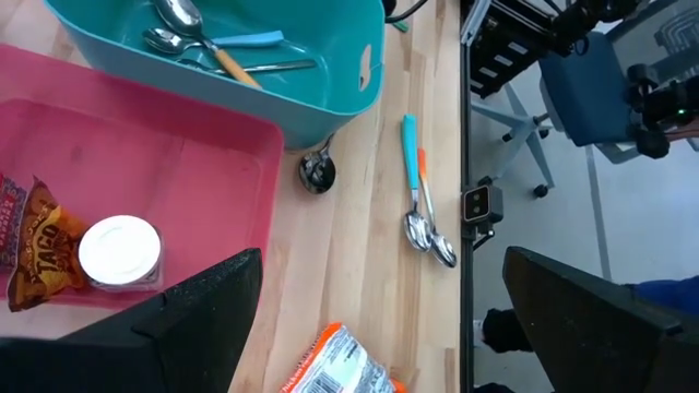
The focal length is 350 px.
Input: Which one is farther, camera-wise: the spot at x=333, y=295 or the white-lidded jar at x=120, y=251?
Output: the spot at x=333, y=295
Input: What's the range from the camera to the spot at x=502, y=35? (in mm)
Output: 708 millimetres
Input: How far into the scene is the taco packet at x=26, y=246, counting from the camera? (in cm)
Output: 20.3 centimetres
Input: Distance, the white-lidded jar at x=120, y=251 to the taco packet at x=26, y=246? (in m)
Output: 0.047 metres
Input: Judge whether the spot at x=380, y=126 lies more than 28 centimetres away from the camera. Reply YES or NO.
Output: YES
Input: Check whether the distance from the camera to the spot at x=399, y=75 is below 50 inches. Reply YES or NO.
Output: YES
